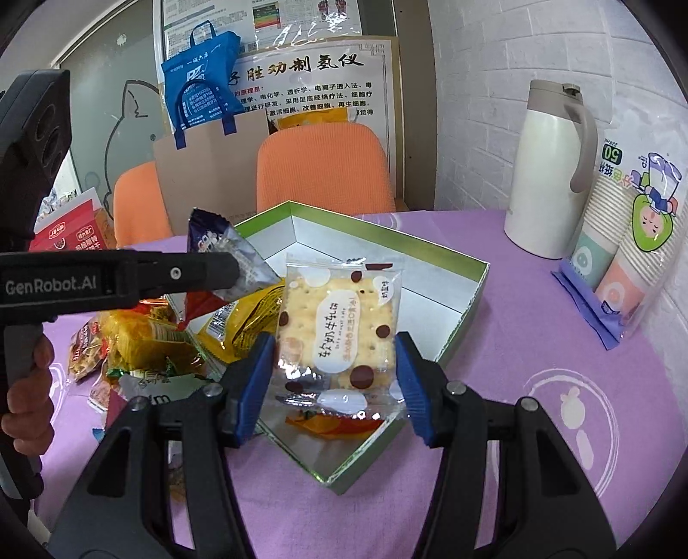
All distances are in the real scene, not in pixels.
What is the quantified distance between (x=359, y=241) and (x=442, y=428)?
24.5 centimetres

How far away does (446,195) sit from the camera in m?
0.86

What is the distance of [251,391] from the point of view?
79 millimetres

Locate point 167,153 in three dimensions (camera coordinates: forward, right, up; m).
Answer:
(0.663, -0.523, 0.373)

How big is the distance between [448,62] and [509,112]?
0.37 metres

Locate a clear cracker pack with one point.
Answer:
(340,327)

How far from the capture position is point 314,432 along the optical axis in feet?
0.50

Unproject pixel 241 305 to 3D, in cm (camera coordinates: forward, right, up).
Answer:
(22.5, -8.1, -3.1)

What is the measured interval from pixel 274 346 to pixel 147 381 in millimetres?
107

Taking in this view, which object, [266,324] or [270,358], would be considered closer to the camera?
[270,358]

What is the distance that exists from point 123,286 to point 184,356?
6.48 inches

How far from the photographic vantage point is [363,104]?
2.641 ft

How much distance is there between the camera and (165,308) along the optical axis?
0.25m

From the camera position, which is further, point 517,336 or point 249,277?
point 517,336

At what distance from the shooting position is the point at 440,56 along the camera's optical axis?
612 millimetres

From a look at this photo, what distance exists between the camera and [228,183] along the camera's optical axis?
735mm

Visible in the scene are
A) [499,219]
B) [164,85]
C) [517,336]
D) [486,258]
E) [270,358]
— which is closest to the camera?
[270,358]

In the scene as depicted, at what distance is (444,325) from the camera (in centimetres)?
23.0
